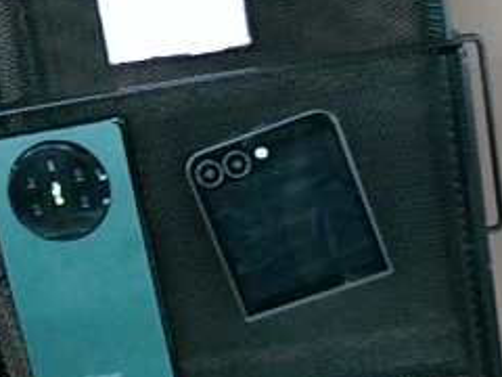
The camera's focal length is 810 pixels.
Query: teleop here, will the small black phone at (287, 212) fit between the pads at 5 inches open?
Result: yes
Query: Find the long dark green phone and give the pixel.
Result: (80, 279)
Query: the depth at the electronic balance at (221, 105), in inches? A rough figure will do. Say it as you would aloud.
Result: not in frame
